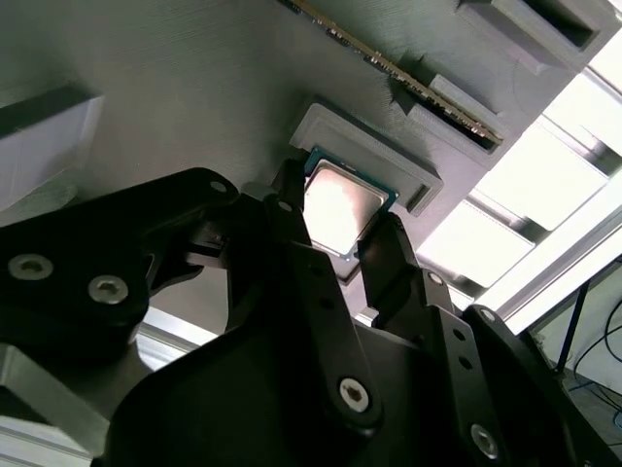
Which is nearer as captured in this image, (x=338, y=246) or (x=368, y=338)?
(x=368, y=338)

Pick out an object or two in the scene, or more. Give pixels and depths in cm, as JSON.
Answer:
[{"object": "cpu", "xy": [342, 199], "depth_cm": 14.6}]

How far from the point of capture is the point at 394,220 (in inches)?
5.81

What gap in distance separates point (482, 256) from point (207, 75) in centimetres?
14.4

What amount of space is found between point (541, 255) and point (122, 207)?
179mm

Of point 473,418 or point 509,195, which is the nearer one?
point 473,418

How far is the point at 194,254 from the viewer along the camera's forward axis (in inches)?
4.10

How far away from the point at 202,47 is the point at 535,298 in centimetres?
19.0

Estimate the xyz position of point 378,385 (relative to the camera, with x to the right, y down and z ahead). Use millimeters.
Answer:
(13, 30, 74)

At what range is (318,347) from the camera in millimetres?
68

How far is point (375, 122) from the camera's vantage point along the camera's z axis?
14.3cm

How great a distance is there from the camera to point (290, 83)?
0.137 meters

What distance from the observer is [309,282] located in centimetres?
8.4

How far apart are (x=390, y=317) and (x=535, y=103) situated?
94mm

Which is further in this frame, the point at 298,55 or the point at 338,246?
the point at 338,246

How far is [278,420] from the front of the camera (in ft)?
0.202

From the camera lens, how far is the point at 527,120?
0.140 meters

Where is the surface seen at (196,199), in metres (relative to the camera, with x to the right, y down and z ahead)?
(-0.029, -0.008, 0.100)
